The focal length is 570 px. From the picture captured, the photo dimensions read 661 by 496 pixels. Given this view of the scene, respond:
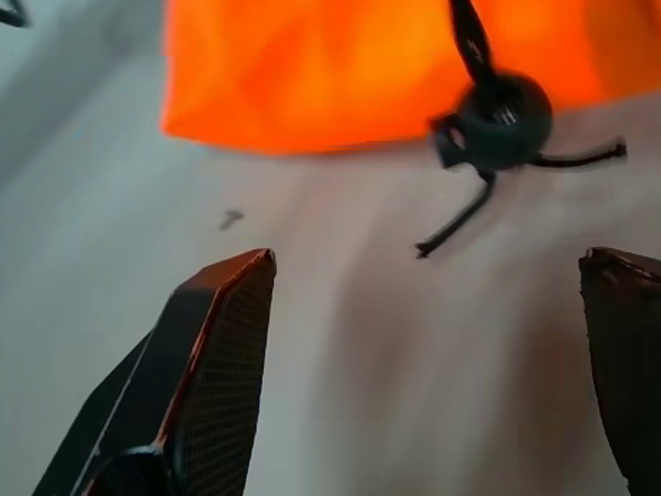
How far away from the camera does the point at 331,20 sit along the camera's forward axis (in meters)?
0.13

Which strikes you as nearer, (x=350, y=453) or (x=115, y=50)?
(x=350, y=453)

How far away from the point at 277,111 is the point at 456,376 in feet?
0.27

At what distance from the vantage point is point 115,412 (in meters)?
0.06

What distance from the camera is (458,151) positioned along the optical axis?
0.11 metres

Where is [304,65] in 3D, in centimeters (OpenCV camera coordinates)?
(-0.6, -4.5, 13.8)

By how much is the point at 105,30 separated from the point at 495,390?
262 mm

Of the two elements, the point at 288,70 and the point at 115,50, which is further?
the point at 115,50

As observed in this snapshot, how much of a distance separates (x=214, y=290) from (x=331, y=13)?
0.259 feet

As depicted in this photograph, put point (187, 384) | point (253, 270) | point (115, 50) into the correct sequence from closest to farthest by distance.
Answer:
point (187, 384), point (253, 270), point (115, 50)

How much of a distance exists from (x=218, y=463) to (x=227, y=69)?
0.11 m

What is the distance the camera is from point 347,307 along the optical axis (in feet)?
0.47

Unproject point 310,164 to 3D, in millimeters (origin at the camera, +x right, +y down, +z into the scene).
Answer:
(-6, -26, 174)

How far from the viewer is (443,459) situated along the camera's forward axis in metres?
0.11

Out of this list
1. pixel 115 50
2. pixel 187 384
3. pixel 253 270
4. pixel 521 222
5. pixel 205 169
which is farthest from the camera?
pixel 115 50

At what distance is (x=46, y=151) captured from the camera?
0.25 metres

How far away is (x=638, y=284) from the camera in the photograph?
0.256 ft

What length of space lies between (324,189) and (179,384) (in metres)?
0.11

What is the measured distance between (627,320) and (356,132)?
0.08 meters

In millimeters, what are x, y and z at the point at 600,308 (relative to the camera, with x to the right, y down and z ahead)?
(44, 10, 90)

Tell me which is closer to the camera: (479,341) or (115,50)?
(479,341)

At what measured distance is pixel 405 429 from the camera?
0.399ft

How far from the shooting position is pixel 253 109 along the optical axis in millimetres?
153
